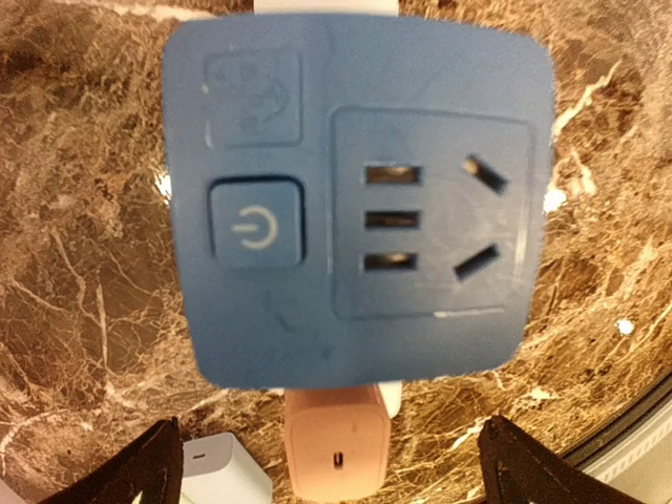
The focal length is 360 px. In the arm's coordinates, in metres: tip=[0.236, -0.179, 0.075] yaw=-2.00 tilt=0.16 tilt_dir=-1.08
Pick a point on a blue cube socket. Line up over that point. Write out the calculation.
Blue cube socket: pixel (360, 158)
Going straight down, the gripper lands at: (335, 444)
Gap right in the picture ≈ 0.002 m
Gap up in the picture ≈ 0.077 m
Picture right, in the arm's axes = (cos(yaw), sin(yaw)) = (cos(-2.00), sin(-2.00)) = (-0.416, -0.909)
Picture up, in the arm's axes = (-sin(yaw), cos(yaw)) = (0.909, -0.416)
Move = gap right × picture right + gap up × picture up = 0.002 × (-0.416, -0.909) + 0.077 × (0.909, -0.416) = (0.069, -0.034) m
Target = tip + move = (0.236, -0.179) + (0.069, -0.034) = (0.305, -0.213) m
Length of the move = √(0.069² + (-0.034)²) = 0.077 m
Lined up already (within 0.02 m)? 0.077 ≥ 0.02, so no
